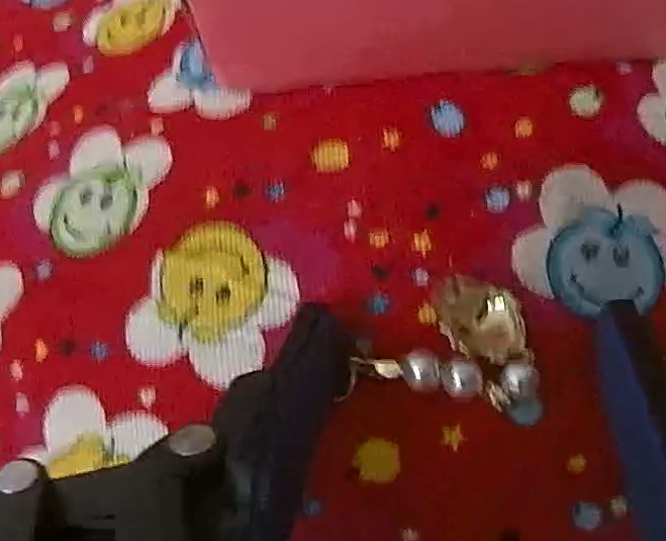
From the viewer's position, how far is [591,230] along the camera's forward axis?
12.8cm

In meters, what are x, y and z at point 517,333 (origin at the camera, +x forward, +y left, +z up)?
(0.121, -0.037, -0.013)

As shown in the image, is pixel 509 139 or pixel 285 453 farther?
pixel 509 139

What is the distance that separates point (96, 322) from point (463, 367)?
8.4 cm

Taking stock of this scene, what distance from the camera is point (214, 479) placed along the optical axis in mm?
80

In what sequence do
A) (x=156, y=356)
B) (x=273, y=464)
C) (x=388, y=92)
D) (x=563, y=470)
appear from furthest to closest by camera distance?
(x=388, y=92) > (x=156, y=356) > (x=563, y=470) > (x=273, y=464)

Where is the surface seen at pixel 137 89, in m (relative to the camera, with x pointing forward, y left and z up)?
(0.173, 0.060, 0.051)

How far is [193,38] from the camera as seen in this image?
0.180 meters

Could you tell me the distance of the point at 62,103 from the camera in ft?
0.579

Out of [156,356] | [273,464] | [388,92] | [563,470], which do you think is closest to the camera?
[273,464]

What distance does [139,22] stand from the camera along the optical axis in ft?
0.617

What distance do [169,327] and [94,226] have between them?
0.122 ft

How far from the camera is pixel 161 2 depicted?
19.2 centimetres

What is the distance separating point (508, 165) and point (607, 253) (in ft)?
0.104

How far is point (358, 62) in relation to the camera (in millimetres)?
152

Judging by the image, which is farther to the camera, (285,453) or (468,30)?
(468,30)

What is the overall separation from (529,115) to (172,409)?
109 millimetres

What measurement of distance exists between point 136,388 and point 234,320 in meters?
0.027

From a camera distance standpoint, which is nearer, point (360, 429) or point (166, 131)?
point (360, 429)

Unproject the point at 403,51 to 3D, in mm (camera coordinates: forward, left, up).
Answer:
(149, -17, 55)

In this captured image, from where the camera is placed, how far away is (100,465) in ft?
0.410

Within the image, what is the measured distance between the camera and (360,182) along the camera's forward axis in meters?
0.145

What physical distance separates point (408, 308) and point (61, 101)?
12.7cm
